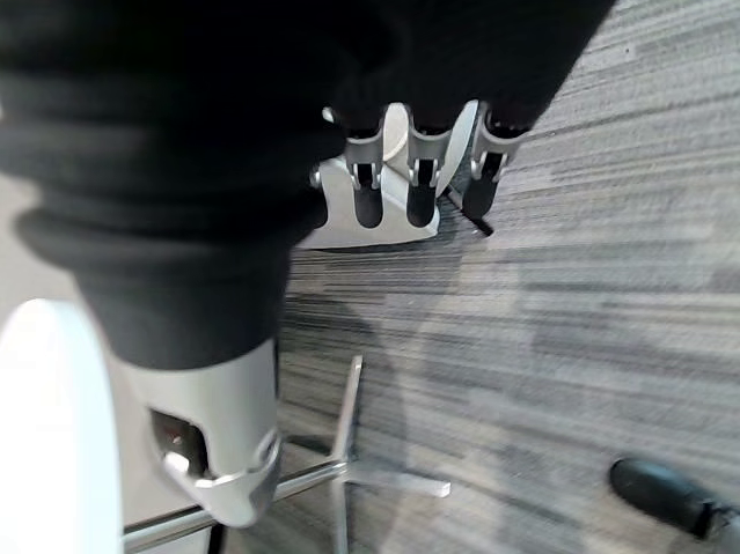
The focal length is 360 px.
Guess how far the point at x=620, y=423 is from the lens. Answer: 21.1 inches
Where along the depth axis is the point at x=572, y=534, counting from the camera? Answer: 21.4 inches
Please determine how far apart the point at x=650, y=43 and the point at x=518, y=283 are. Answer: 16.4 inches
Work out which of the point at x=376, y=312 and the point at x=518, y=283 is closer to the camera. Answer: the point at x=518, y=283
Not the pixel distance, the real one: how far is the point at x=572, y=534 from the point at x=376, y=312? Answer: 19.5 inches
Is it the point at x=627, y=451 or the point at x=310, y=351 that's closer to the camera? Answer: the point at x=627, y=451
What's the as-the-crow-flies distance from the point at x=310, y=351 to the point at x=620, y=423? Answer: 24.6 inches
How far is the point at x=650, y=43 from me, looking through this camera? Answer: 23.2 inches
